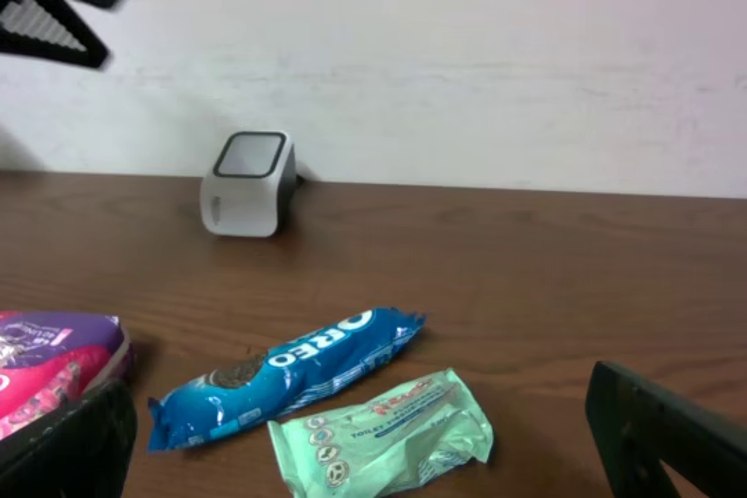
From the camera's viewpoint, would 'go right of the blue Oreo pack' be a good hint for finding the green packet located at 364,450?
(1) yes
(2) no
1
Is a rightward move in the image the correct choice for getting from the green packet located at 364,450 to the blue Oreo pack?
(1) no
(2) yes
1
